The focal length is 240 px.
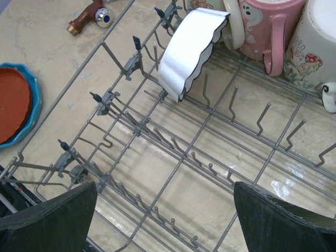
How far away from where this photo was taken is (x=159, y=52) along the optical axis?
0.468m

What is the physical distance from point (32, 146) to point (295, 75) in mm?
495

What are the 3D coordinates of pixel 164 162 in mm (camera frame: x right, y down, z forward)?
(-6, 64, 410)

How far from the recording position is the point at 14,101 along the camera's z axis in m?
0.497

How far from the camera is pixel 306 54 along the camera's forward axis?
0.973 feet

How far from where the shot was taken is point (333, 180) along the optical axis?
1.127ft

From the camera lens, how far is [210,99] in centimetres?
42.0

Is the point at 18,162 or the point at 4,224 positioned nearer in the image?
the point at 4,224

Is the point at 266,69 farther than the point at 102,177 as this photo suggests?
No

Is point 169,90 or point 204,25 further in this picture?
point 169,90

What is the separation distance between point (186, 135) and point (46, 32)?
0.416 m

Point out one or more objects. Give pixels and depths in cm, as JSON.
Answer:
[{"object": "blue plate", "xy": [37, 103], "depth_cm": 47.0}, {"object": "scalloped bowl", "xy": [187, 48], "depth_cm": 28.4}]

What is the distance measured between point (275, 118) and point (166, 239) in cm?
26.6

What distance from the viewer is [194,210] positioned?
1.246 ft

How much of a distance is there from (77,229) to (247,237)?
85mm

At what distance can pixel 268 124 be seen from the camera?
389 millimetres

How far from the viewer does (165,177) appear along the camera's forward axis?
40.3cm

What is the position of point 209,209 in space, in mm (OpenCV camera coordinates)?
(66, 133, 376)
